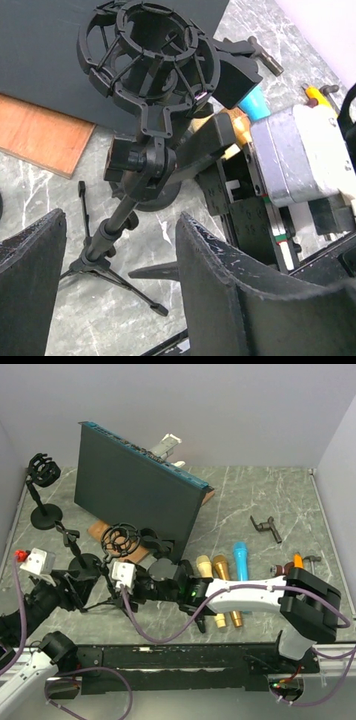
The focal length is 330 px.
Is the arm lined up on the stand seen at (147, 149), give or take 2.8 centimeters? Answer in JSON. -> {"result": true}
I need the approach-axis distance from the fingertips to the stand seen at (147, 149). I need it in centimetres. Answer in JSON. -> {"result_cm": 3.3}
